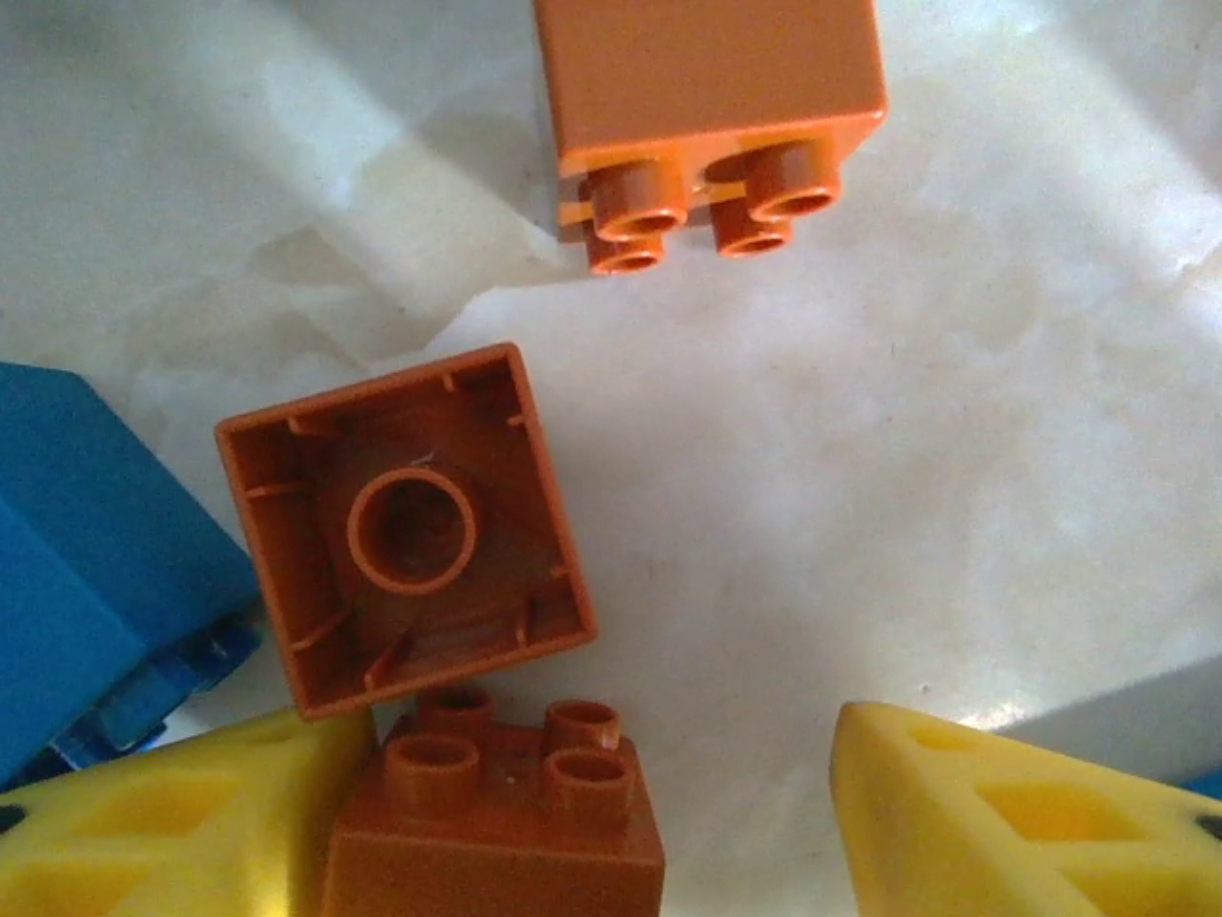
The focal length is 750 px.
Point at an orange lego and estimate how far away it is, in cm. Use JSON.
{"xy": [718, 109], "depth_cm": 6.8}
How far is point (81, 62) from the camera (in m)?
0.096
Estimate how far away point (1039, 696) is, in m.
0.104
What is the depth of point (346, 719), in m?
0.084
